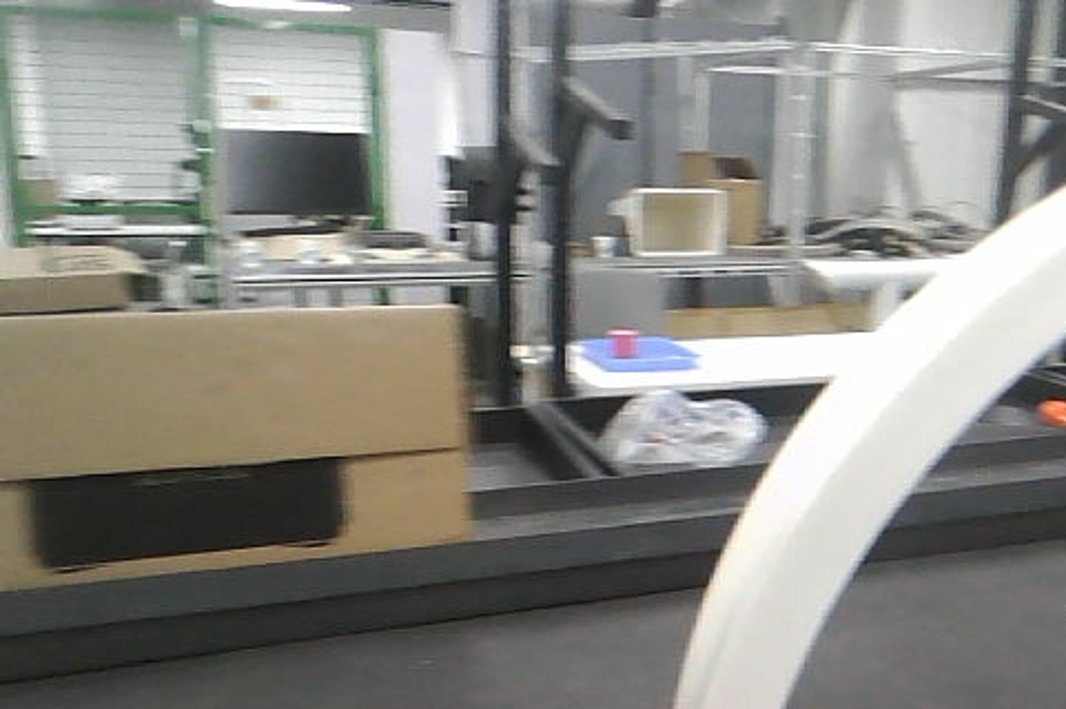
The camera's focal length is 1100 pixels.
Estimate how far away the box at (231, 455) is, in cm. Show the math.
True size ≈ 20.8 cm
Edges: (227, 312), (235, 564)
Size in the image = √((235 - 227)² + (564 - 312)²) = 252 px
Distance = focal length · true size / size in the image = 1100 · 20.8 / 252 = 90.8 cm
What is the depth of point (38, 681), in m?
0.88
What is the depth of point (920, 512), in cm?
111.8
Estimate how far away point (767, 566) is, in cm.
10.4
